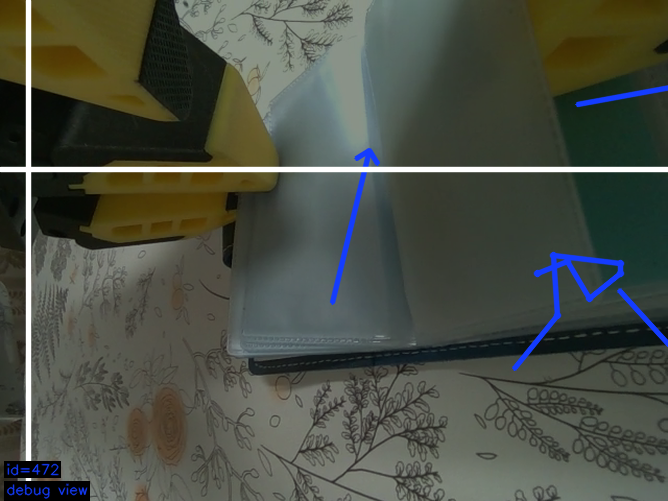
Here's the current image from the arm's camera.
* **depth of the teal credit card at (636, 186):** 7.8 cm
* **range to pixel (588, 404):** 8.6 cm
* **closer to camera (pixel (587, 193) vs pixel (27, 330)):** pixel (587, 193)
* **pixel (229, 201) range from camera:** 15.9 cm
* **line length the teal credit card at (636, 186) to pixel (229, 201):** 12.8 cm
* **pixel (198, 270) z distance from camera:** 20.4 cm
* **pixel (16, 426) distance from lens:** 47.6 cm
